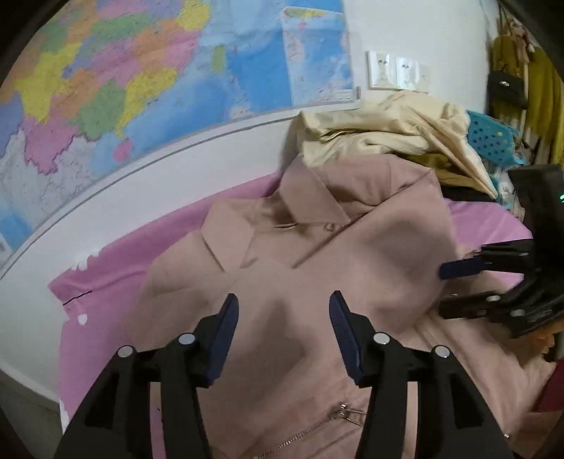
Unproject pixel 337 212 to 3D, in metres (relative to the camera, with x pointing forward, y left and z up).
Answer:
(0.248, -0.064, 0.036)

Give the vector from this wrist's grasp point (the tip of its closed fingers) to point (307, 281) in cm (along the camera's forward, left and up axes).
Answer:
(7.2, -2.3, -0.2)

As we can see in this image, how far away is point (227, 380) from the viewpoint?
14.9 centimetres

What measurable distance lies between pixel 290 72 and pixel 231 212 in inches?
9.57

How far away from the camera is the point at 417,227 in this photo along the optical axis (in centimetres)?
22.0

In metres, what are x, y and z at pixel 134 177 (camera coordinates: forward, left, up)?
(0.262, 0.226, 0.100)

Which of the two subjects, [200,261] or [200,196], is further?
[200,196]

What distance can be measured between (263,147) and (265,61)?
147mm

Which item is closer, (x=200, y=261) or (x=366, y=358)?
(x=366, y=358)

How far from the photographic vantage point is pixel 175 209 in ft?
1.060

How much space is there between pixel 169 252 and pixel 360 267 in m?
0.231

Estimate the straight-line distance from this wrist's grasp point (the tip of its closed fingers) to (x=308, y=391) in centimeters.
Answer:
8.7

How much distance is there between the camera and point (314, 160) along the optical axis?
279 mm

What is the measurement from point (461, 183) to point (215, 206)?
0.444m

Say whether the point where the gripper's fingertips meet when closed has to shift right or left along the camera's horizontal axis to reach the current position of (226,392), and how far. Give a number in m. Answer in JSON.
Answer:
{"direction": "left", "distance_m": 0.047}

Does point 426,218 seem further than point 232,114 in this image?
No

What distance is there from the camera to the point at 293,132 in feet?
1.091

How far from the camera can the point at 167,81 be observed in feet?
0.663

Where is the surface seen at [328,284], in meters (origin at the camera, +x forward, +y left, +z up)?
(0.197, -0.042, -0.038)

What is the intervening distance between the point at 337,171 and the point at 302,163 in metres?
0.046

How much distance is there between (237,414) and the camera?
5.16 inches

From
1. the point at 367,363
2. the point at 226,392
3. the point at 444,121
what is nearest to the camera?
the point at 367,363

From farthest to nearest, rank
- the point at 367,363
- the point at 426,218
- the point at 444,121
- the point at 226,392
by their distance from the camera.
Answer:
the point at 444,121, the point at 426,218, the point at 226,392, the point at 367,363

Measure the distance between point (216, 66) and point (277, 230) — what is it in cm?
25.7

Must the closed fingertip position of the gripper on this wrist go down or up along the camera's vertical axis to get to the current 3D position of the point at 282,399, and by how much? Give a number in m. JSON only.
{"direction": "down", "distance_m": 0.090}

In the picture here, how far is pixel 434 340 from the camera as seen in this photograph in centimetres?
15.5

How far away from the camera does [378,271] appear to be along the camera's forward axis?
199 mm
